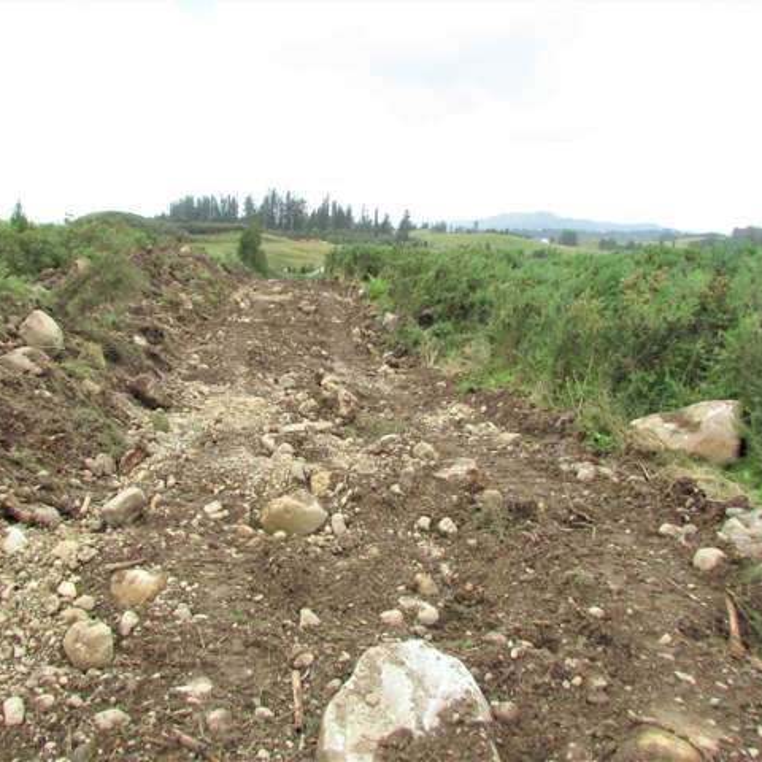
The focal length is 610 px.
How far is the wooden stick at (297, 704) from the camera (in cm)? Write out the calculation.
Edge pixels: (295, 669), (299, 731)
True size ≈ 23.8 cm
Apparent size = √((299 − 295)² + (731 − 669)²) = 62 px
Depth = focal length × true size ÷ apparent size = 610 × 23.8 ÷ 62 = 234.2 cm
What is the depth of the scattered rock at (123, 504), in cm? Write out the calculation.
Edge pixels: (102, 524), (145, 491)
True size ≈ 31.4 cm
Apparent size = √((145 − 102)² + (524 − 491)²) = 54 px
Depth = focal length × true size ÷ apparent size = 610 × 31.4 ÷ 54 = 354.7 cm
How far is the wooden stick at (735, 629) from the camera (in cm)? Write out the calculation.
Edge pixels: (727, 595), (739, 655)
True size ≈ 27.4 cm
Apparent size = √((739 − 727)² + (655 − 595)²) = 61 px
Depth = focal length × true size ÷ apparent size = 610 × 27.4 ÷ 61 = 274.0 cm
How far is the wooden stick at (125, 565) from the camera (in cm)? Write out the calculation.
Edge pixels: (102, 568), (144, 560)
True size ≈ 21.5 cm
Apparent size = √((144 − 102)² + (568 − 560)²) = 43 px
Depth = focal length × true size ÷ apparent size = 610 × 21.5 ÷ 43 = 305.0 cm
